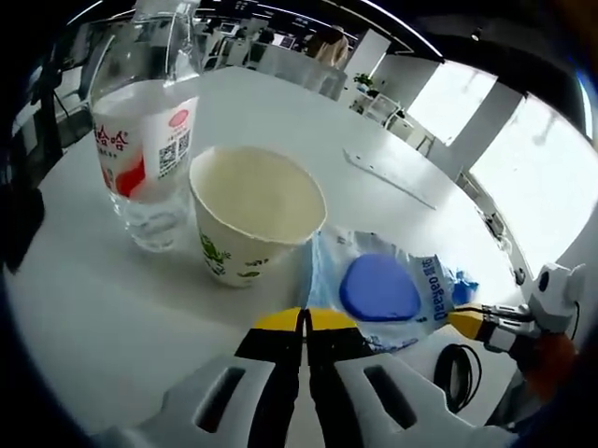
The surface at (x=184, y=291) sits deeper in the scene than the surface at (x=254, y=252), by 2.9 centimeters.
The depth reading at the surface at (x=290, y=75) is 73.5 centimeters.
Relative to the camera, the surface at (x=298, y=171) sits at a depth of 11.3 centimeters.
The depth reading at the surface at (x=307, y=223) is 10.3 centimeters.
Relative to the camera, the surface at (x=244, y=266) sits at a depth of 9.9 centimeters.
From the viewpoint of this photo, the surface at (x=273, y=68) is 70.1 centimeters away.
